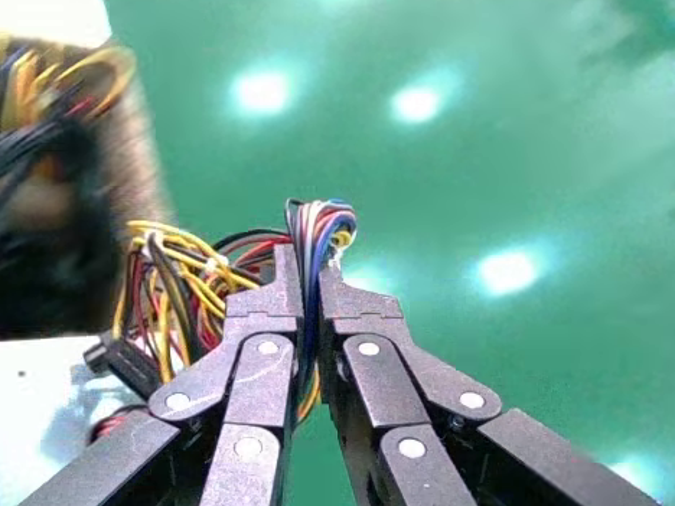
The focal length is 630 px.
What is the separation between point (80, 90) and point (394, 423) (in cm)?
29.4

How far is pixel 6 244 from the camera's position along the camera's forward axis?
27.9 centimetres

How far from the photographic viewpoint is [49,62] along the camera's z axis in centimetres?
31.5

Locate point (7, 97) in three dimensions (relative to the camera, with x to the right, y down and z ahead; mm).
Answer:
(-161, -76, 291)

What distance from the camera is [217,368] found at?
10.8 cm

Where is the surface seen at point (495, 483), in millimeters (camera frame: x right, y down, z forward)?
(23, 35, 97)

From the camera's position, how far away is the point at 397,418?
0.315ft

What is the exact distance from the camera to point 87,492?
0.077 metres

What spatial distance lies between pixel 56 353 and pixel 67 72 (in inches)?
5.92

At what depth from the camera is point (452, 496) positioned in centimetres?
8.1

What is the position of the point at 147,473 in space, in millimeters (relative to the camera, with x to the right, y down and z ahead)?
(-27, 31, 85)

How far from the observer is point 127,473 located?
8.2cm

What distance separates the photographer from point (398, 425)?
0.311ft

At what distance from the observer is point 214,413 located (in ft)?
0.324
